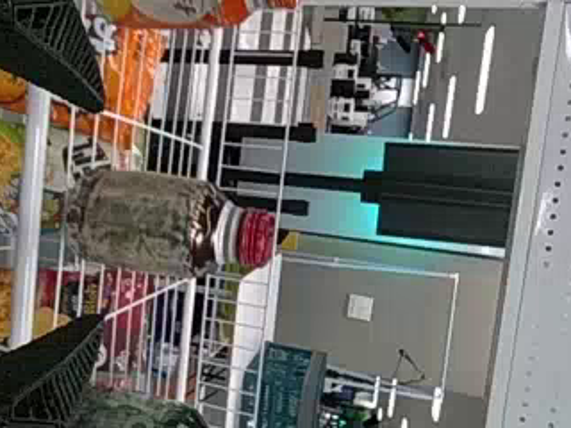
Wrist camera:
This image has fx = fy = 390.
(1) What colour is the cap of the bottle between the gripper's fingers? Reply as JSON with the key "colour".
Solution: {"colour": "red"}
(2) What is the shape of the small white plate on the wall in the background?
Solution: Roughly square
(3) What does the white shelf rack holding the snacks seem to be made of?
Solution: It seems to be made of white-coated metal wire.
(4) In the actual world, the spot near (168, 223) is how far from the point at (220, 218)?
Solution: 1.2 inches.
